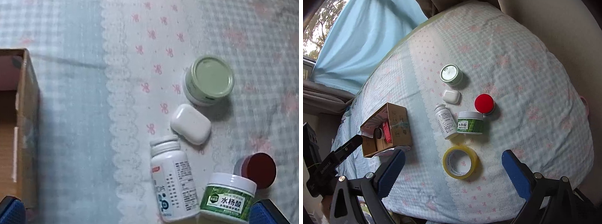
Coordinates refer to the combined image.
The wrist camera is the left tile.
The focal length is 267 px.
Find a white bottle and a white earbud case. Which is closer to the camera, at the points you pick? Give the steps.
White bottle: pixel (173, 180), depth ≈ 31.1 cm
White earbud case: pixel (190, 124), depth ≈ 36.4 cm
Comparison: 31.1 < 36.4
Closer: white bottle
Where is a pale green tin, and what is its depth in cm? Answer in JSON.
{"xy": [209, 79], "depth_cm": 36.4}
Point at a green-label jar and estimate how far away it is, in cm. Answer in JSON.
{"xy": [228, 199], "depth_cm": 30.2}
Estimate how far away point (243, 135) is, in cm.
39.4
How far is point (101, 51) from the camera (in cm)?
38.3
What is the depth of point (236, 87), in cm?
41.3
